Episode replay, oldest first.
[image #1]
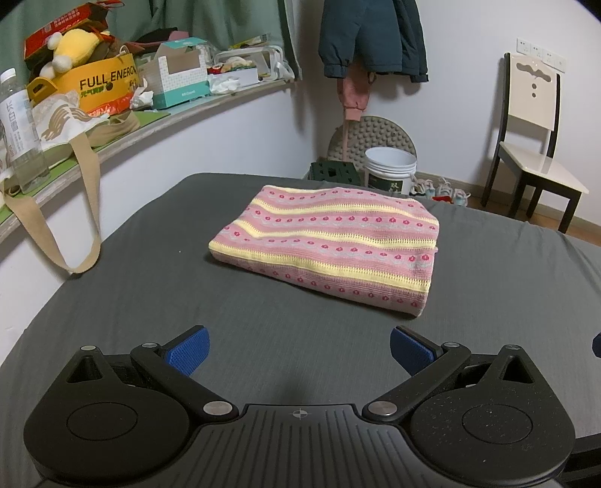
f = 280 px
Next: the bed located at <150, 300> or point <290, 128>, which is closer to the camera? bed located at <150, 300>
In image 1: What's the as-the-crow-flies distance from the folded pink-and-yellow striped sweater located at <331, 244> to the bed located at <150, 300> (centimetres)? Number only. 23
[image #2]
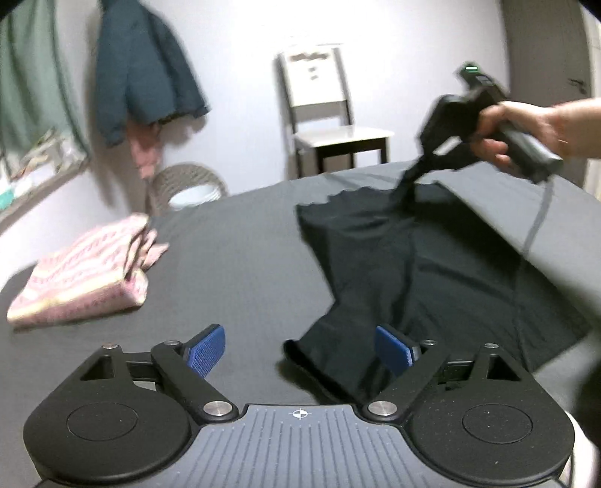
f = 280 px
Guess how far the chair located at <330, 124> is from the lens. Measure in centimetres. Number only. 152
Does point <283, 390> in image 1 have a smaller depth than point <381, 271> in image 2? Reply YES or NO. YES
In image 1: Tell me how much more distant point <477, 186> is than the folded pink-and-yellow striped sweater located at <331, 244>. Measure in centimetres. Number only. 104
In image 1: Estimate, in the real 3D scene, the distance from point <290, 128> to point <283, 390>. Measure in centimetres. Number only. 114
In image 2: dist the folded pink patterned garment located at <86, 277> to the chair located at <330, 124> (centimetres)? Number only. 155
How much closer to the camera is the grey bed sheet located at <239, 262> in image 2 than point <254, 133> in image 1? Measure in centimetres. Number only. 50
